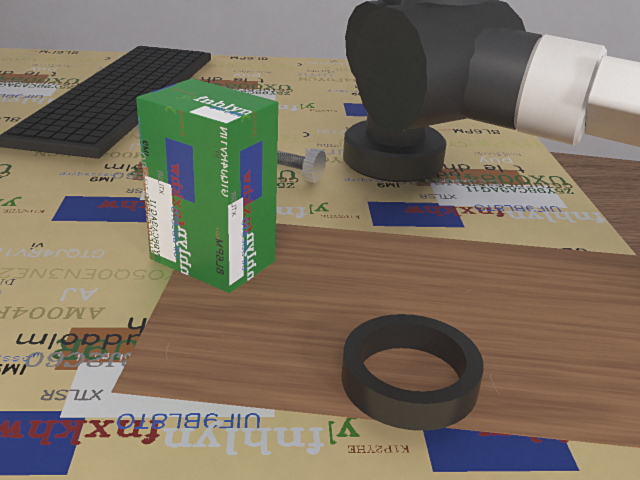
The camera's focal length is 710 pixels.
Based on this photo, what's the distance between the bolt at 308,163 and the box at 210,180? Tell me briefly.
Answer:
Close to 23.7 cm.
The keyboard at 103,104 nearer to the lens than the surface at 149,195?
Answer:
no
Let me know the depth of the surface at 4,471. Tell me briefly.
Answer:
Depth: 43.4 cm.
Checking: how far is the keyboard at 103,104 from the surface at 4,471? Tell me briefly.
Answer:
It comes to 61.6 cm.
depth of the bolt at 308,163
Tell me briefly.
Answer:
78.7 cm, roughly.
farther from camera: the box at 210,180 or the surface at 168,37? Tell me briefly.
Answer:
Looks like the surface at 168,37.
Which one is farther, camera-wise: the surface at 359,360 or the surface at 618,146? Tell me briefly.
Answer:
Looks like the surface at 618,146.
